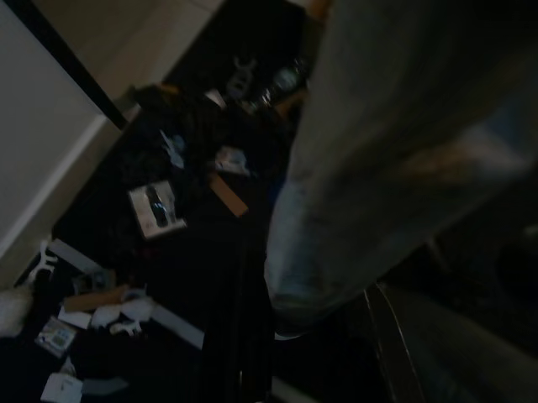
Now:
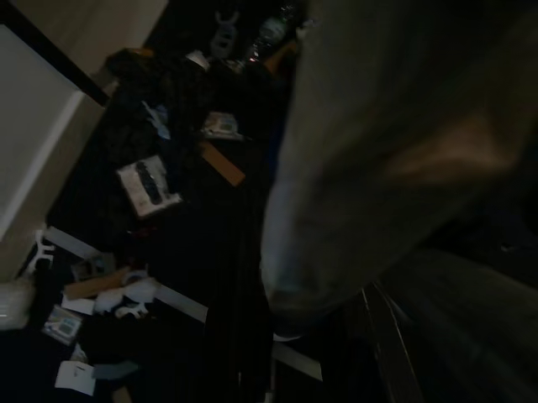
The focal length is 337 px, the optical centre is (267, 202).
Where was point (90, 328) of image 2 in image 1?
[83, 342]
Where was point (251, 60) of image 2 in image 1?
[264, 103]
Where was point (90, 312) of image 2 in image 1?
[85, 326]
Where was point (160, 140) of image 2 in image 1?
[172, 167]
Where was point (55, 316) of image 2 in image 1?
[50, 327]
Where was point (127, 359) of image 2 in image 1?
[116, 376]
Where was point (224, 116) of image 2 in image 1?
[235, 151]
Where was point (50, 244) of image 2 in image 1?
[53, 256]
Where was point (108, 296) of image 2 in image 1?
[106, 312]
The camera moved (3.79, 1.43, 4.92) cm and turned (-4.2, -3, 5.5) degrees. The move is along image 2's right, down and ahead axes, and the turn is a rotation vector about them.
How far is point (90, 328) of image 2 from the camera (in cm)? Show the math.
Match in image 1: (83, 342)
Lens distortion: small
Without the rotation = (83, 342) rotated by (4.2, 3, -5.5) degrees = (122, 326)
Shift in x = 122 - 90 = 32 px
Pixels from centre = 122 - 267 = -145 px
Depth = (focal length * move right - pixels from centre * move ahead) / shift = (337 * 3.79 - (-145) * 4.92) / 32 = (1277.23 - (-713.4)) / 32 = 1990.63 / 32 = 62.2 cm
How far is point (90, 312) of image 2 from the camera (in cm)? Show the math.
Match in image 1: (85, 326)
Lens distortion: small
Without the rotation = (85, 326) rotated by (4.2, 3, -5.5) degrees = (122, 311)
Shift in x = 122 - 90 = 32 px
Pixels from centre = 122 - 267 = -145 px
Depth = (focal length * move right - pixels from centre * move ahead) / shift = (337 * 3.79 - (-145) * 4.92) / 32 = (1277.23 - (-713.4)) / 32 = 1990.63 / 32 = 62.2 cm
